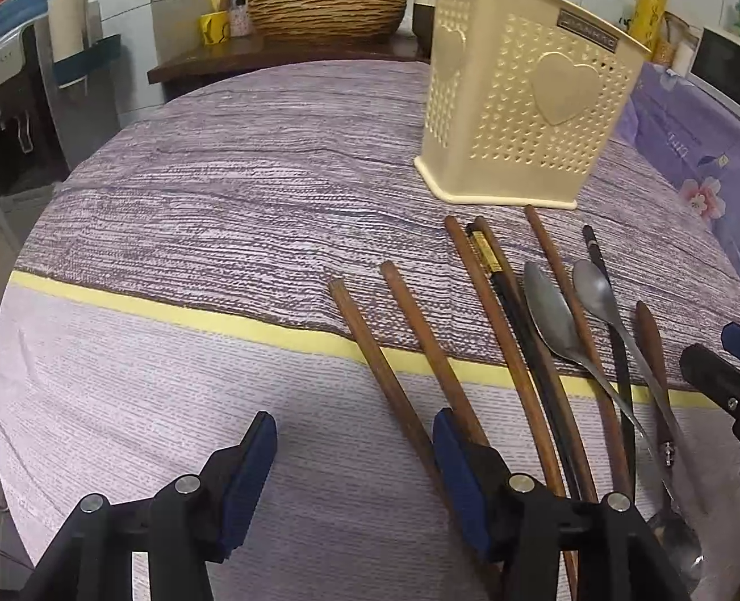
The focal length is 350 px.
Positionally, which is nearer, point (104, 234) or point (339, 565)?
point (339, 565)

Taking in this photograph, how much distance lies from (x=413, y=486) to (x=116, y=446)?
12.0cm

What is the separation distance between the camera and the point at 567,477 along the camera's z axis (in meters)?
0.115

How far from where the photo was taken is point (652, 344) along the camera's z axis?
0.154m

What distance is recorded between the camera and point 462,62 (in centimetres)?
15.5

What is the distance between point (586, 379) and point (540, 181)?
147 mm

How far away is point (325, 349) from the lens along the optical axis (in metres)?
0.144

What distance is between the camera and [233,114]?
0.998 ft

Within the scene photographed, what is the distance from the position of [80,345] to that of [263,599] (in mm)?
145

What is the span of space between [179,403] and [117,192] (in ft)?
0.639

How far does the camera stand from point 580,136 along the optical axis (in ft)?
0.631

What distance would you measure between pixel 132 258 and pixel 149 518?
16.3 centimetres

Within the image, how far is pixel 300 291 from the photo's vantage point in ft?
0.537

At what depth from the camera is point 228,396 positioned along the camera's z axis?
12.6 centimetres

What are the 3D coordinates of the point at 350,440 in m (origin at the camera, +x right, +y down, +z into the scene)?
(-0.007, 0.052, 0.121)

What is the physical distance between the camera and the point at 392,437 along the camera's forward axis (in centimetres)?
12.3

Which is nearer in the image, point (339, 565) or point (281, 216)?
point (339, 565)

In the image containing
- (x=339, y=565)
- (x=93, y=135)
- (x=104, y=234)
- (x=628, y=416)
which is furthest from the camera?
(x=93, y=135)

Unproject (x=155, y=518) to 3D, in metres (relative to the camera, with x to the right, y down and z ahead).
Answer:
(-0.048, 0.048, 0.056)

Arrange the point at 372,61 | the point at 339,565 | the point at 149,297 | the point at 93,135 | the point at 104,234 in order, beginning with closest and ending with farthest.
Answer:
the point at 339,565 → the point at 149,297 → the point at 104,234 → the point at 372,61 → the point at 93,135

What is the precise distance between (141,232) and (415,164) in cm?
19.8

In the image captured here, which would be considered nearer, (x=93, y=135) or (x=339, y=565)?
(x=339, y=565)

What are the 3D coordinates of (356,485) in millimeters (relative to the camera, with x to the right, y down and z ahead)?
(-4, 65, 111)
